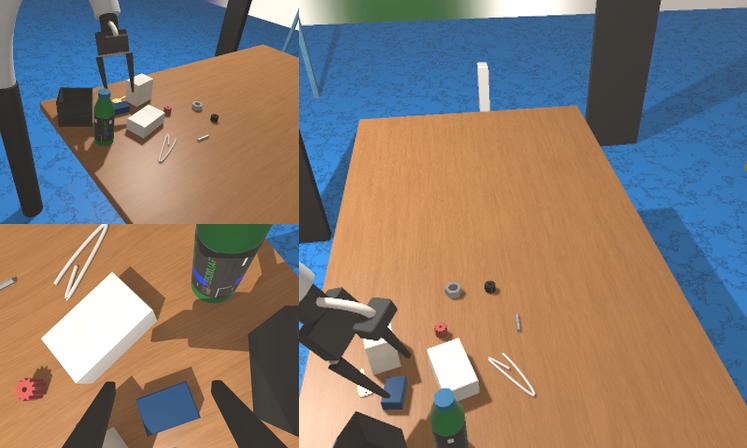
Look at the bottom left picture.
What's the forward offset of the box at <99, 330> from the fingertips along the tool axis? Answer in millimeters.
About 67 millimeters
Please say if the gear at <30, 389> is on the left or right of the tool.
Left
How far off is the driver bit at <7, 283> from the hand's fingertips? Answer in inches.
About 10.4 inches
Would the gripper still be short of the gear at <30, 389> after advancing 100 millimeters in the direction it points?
No
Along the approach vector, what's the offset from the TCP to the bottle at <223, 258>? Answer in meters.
About 0.031 meters
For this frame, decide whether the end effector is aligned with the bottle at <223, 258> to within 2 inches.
No
